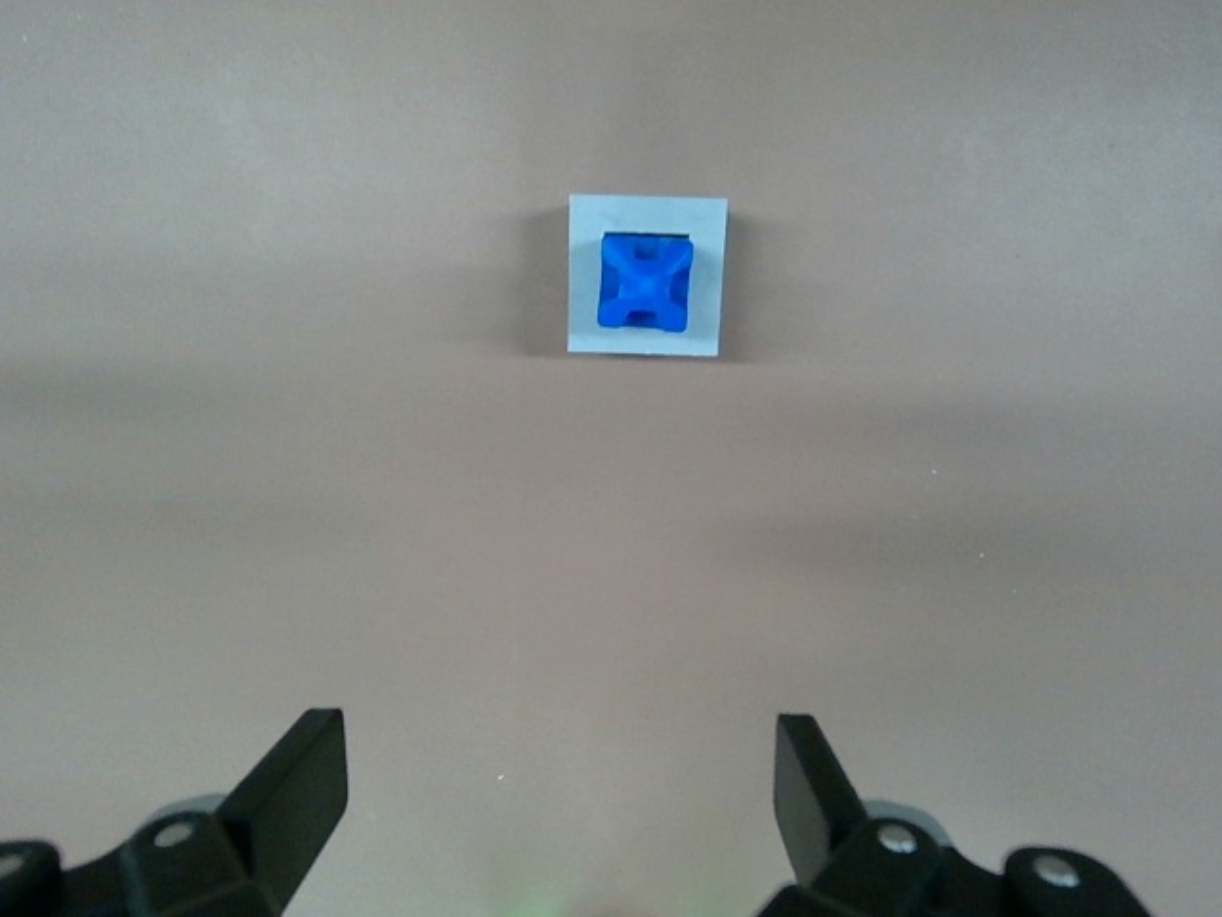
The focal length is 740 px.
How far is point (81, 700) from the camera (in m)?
0.613
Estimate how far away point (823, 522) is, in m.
0.555
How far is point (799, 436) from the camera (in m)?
0.536
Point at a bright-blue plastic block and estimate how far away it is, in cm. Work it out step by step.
Location: (646, 256)
Endpoints: (643, 354), (648, 198)
Size in pixels = sqrt((648 - 643)**2 + (354 - 198)**2) = 156 px
Physical size ~ 9.0 cm
Distance from the camera = focal length * physical size / size in pixels = 740 * 9.0 / 156 = 42.7 cm
